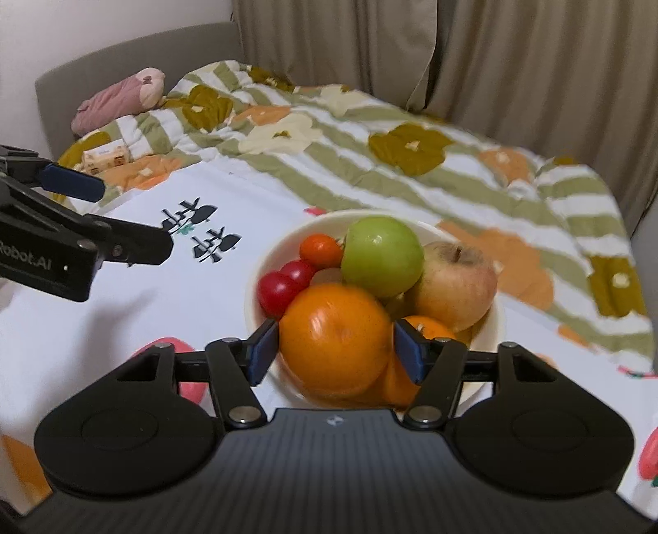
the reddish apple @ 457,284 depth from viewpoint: 7.6 inches
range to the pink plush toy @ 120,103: 31.7 inches
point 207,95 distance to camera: 40.9 inches
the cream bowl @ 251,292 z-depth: 8.5 inches
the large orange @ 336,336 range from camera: 4.7 inches
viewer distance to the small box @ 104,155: 27.7 inches
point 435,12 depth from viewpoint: 29.5 inches
